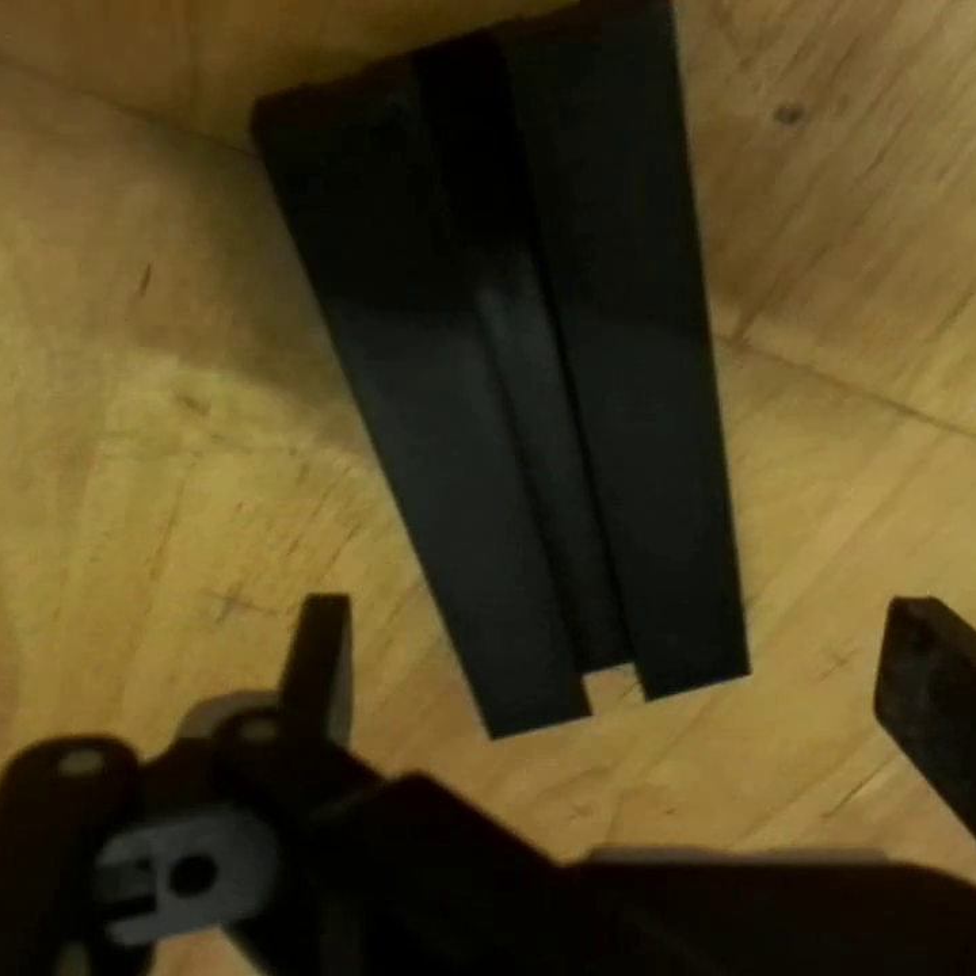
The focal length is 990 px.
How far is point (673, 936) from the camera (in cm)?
7.5
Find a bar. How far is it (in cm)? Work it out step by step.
Position in the image: (429, 407)
Edge pixels: (364, 423), (708, 326)
Apparent size = sqrt((708 - 364)**2 + (423 - 326)**2) = 357 px
Real size ~ 6.3 cm
Depth = focal length * real size / apparent size = 990 * 6.3 / 357 = 17.5 cm
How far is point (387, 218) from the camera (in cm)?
15.6
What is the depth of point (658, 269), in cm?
16.7
